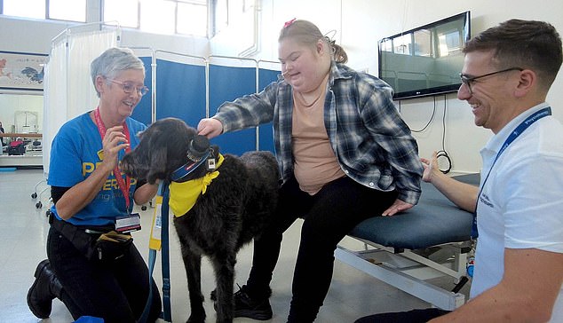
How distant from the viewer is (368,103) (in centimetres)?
165

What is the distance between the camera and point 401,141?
1643 mm

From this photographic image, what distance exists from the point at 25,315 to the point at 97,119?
3.65ft

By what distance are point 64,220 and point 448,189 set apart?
169 cm

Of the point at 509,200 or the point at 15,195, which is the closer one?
the point at 509,200

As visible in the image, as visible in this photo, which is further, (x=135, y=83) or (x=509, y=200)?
(x=135, y=83)

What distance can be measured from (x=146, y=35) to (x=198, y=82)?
22.7 ft

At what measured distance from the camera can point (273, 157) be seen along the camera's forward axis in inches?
89.4

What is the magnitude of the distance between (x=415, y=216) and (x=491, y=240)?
28.5 inches

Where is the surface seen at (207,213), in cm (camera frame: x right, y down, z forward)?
(-32, 23, 170)

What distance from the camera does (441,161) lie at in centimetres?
405

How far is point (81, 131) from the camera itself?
176 cm

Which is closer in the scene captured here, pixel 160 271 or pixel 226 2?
pixel 160 271

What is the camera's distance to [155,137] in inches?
65.0

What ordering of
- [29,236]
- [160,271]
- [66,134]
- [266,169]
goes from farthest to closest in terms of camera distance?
[29,236]
[160,271]
[266,169]
[66,134]

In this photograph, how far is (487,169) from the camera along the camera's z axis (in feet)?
3.28

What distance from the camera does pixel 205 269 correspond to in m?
2.73

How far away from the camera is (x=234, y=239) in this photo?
69.6 inches

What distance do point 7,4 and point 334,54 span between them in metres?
11.8

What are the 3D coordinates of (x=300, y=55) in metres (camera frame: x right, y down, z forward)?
(0.08, -0.45, 1.64)

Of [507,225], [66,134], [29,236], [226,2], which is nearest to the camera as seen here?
[507,225]

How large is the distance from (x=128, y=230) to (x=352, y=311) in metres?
1.26

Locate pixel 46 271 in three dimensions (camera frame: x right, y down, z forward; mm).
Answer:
(-1212, 566, 2004)
